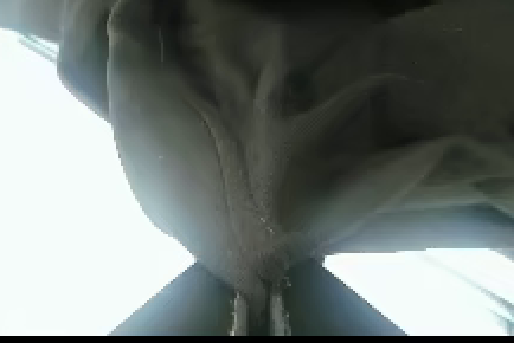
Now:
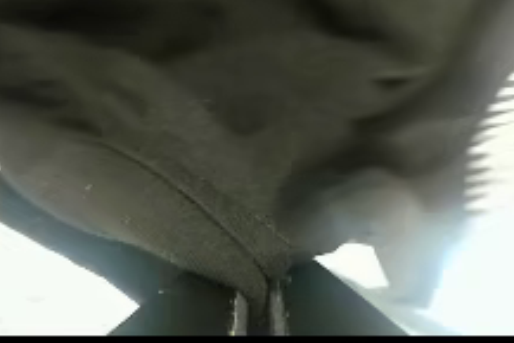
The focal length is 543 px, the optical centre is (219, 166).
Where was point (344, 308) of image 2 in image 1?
on the gripper
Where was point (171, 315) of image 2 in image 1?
on the gripper
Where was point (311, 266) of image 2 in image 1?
on the gripper
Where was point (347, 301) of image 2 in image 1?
on the gripper
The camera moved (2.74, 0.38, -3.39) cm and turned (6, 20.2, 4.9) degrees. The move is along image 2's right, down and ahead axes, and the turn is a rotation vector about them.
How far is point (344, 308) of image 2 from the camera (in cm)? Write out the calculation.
Same point in image 1: it moves with the camera, so can't triangulate
Depth ≈ 11.6 cm
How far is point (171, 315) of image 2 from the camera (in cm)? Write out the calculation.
Same point in image 1: it moves with the camera, so can't triangulate
Depth ≈ 11.0 cm
